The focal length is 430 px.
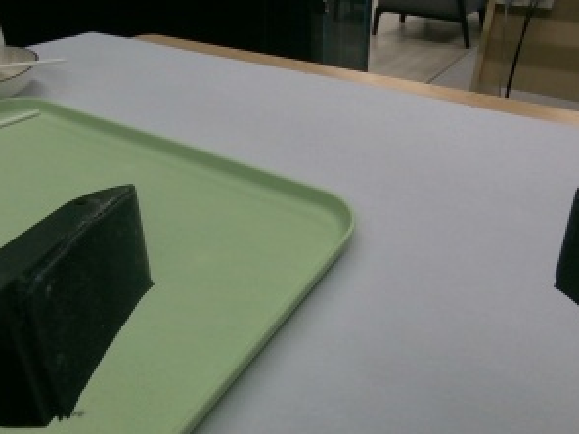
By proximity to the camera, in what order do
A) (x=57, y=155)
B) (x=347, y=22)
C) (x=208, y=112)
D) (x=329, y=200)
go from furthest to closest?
(x=347, y=22) > (x=208, y=112) > (x=57, y=155) > (x=329, y=200)

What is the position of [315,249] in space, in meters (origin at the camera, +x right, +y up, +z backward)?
(0.016, -0.019, -0.255)

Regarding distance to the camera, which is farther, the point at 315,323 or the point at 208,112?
the point at 208,112

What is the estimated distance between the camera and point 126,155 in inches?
13.99

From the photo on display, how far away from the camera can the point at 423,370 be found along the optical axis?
188mm

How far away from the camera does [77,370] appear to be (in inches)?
2.68

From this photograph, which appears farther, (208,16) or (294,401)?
(208,16)

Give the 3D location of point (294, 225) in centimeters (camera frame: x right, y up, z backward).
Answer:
(0.4, -0.6, -27.4)

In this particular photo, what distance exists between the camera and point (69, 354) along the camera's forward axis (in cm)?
6.6

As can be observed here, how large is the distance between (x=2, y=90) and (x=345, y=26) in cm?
172.3

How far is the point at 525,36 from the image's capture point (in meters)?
1.394

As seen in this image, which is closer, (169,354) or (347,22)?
(169,354)

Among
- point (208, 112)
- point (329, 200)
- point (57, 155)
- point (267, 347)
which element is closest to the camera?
point (267, 347)

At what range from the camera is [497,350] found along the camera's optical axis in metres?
0.193

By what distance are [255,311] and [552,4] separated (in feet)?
5.204

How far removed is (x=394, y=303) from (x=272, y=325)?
6.7cm

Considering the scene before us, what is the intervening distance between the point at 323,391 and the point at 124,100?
0.415m

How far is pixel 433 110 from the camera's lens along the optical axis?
43.1 centimetres

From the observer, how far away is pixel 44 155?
0.364m

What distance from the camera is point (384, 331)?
0.681 feet

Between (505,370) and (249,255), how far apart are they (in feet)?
0.485

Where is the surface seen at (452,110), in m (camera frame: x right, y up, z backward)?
(0.172, 0.112, -0.432)

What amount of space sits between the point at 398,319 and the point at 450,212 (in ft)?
0.352
